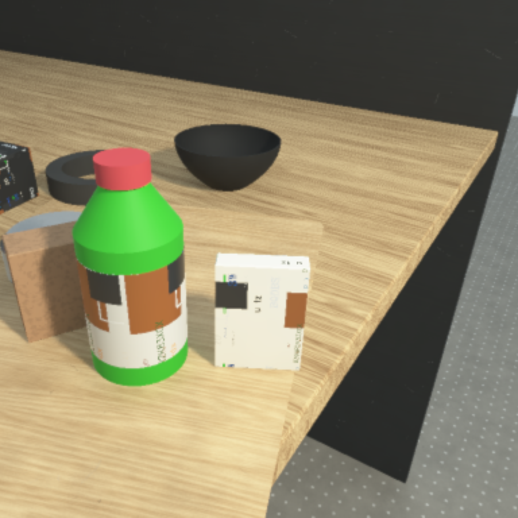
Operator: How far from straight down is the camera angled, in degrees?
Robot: 60 deg.
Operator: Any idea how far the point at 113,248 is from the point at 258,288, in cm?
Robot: 8.6 centimetres.
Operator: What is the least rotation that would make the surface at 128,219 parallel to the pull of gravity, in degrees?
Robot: 34 deg.
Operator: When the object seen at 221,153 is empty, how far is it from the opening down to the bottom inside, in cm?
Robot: 4.8 centimetres.
